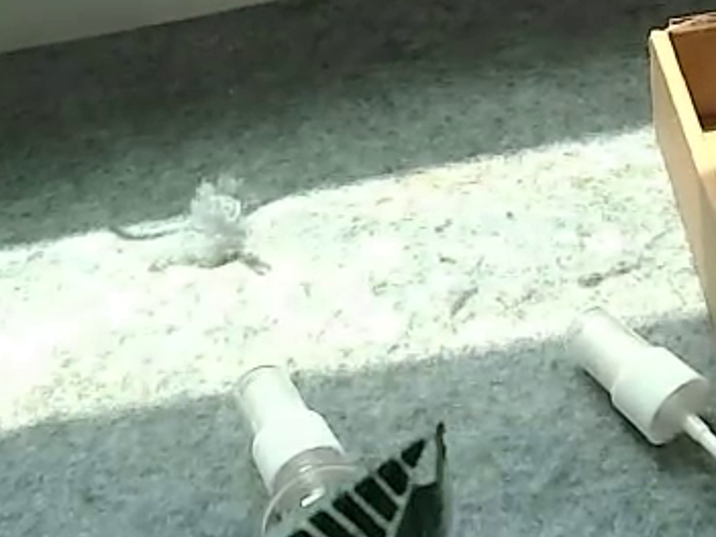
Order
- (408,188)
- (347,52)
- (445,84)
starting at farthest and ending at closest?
(347,52) → (445,84) → (408,188)

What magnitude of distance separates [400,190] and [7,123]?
193 mm

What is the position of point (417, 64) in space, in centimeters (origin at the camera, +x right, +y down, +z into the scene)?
(2.6, -8.8, 40.5)

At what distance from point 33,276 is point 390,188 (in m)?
0.135

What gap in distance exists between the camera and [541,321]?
0.289m

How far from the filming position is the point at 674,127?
0.960ft

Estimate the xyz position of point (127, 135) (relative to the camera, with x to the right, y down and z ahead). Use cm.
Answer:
(-9.7, -5.6, 40.9)

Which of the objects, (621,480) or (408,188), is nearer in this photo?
(621,480)

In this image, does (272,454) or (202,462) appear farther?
(202,462)

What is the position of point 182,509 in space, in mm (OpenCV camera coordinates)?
(-50, 69, 270)

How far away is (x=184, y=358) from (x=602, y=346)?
0.454 feet

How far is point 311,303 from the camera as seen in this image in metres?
0.317

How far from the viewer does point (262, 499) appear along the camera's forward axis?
10.48 inches

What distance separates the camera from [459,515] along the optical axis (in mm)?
248

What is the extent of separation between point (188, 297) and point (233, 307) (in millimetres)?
19

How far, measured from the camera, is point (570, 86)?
0.371 metres

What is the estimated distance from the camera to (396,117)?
38.1cm

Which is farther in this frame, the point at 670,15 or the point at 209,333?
the point at 670,15

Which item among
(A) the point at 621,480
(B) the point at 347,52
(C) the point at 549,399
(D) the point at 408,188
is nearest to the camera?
(A) the point at 621,480

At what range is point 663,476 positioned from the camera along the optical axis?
241 millimetres

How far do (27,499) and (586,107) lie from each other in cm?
24.2

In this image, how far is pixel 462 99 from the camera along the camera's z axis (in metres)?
0.380

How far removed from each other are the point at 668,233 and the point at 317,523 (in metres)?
0.224
